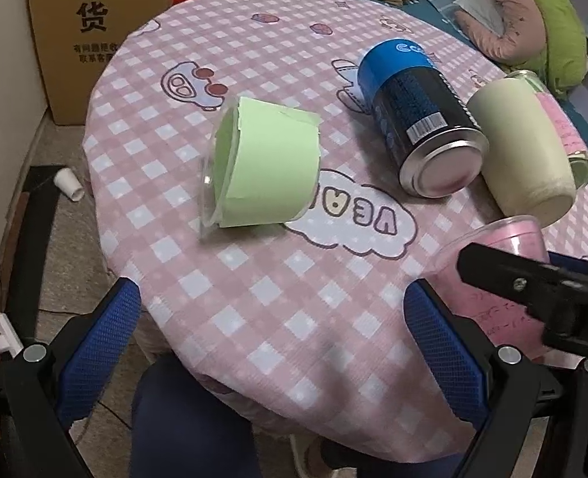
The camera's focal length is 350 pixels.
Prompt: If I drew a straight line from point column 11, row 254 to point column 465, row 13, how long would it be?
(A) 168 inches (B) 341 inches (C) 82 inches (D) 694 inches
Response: C

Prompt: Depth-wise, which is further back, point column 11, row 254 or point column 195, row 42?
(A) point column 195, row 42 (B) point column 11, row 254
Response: B

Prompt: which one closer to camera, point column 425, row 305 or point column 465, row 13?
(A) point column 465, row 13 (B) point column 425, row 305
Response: B

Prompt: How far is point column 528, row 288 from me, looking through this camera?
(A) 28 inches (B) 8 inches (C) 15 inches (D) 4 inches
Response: D

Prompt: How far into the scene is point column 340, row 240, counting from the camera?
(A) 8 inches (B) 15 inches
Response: A

